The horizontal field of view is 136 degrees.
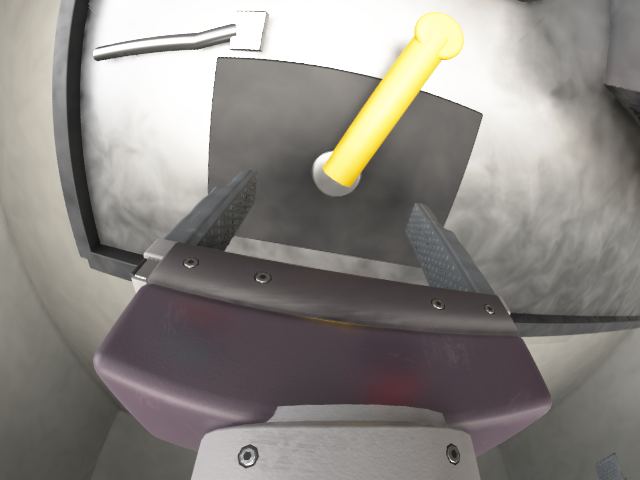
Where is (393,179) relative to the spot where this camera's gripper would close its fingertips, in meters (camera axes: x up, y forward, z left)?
(0.024, 0.030, -0.050)

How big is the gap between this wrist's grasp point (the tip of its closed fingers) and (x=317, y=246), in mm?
76

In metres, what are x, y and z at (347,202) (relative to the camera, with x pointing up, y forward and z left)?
(0.032, 0.227, -0.023)

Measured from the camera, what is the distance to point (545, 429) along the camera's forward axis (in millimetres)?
2545

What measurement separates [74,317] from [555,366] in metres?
4.748

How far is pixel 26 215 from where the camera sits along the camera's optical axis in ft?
3.735

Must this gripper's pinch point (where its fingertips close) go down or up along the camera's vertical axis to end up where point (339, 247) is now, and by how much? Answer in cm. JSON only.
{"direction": "down", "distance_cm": 3.3}

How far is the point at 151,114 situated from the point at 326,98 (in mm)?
196

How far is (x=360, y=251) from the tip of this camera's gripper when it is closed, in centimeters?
8.3

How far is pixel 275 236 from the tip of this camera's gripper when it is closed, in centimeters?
8.5

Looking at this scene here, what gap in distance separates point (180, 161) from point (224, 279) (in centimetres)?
25.2

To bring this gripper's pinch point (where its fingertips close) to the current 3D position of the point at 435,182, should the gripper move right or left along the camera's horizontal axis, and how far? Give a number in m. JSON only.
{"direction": "right", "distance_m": 0.088}

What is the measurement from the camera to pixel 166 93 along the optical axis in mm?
221

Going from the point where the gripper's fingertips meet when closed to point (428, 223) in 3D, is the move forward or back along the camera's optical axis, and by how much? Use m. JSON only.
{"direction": "back", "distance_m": 0.029}

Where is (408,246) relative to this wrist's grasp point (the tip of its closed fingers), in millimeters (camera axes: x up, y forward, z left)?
(-33, 63, -74)

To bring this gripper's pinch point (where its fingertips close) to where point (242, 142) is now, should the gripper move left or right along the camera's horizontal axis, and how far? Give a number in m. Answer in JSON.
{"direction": "left", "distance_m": 0.073}

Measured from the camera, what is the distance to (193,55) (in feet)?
0.662

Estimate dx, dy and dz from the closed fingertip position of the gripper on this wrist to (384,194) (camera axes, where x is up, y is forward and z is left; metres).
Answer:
(0.012, 0.038, -0.044)

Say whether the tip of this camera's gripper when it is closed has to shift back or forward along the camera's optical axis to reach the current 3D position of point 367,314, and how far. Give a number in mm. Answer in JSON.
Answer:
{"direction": "back", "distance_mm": 119}

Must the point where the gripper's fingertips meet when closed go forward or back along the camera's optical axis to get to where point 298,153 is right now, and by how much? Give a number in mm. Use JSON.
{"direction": "forward", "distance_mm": 23}
